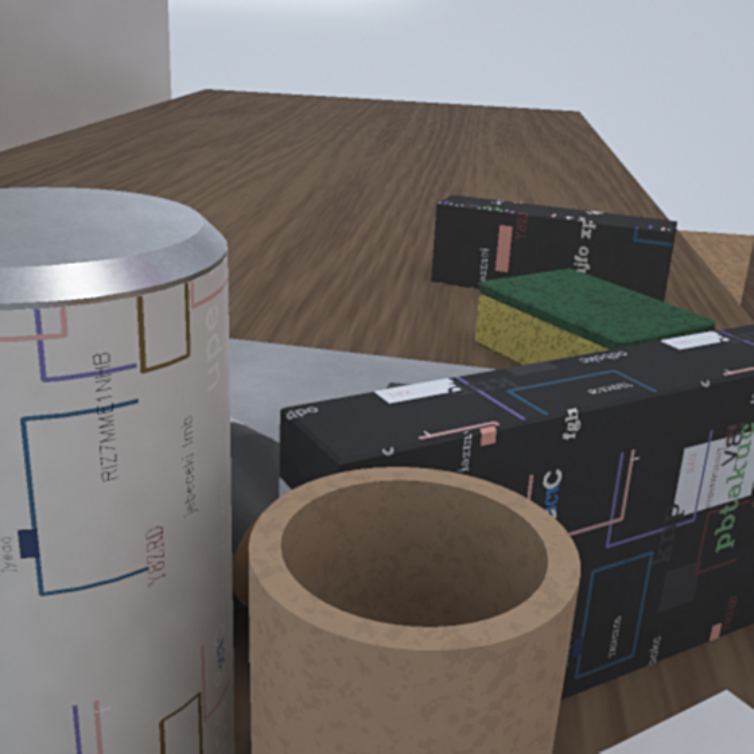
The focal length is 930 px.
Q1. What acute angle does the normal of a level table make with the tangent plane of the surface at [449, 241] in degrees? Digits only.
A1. 0

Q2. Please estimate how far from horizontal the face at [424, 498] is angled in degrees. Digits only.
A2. 90

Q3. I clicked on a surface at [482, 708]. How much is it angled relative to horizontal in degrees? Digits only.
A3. 90

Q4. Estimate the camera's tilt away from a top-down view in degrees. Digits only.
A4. 68

